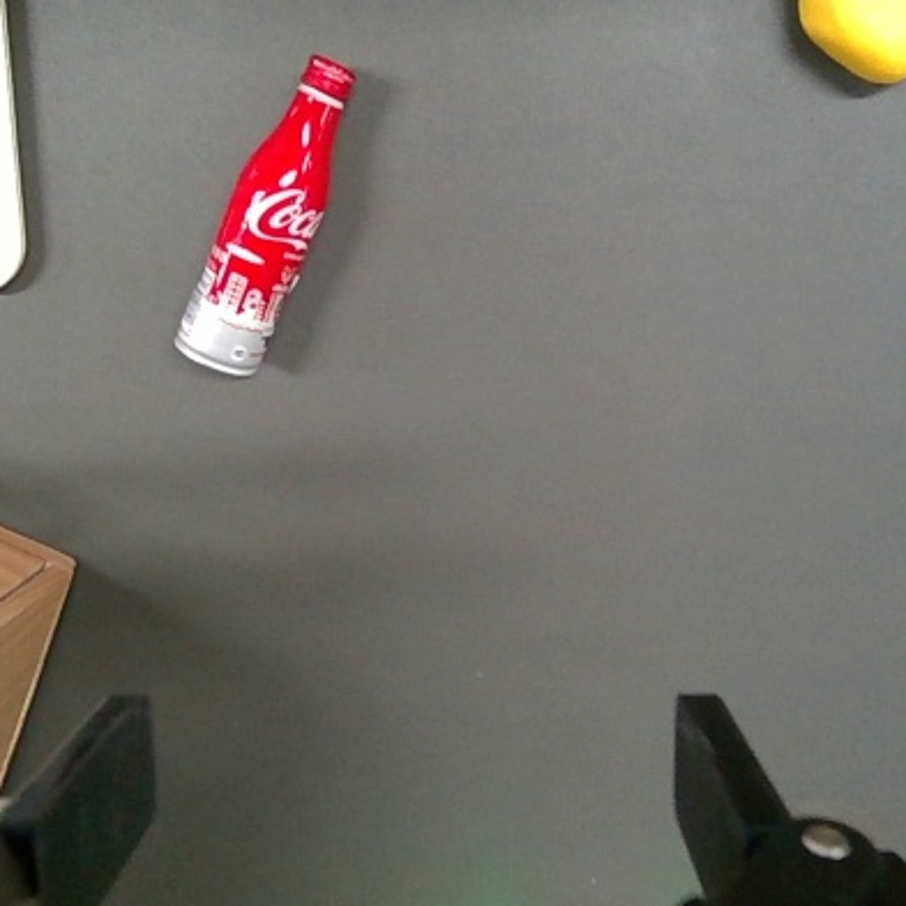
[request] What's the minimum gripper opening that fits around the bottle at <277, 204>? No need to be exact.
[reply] Around 5 cm, I'd say.
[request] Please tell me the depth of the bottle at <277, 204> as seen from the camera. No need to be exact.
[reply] I'd estimate 49 cm.
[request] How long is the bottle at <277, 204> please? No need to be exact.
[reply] Best guess, 19 cm.
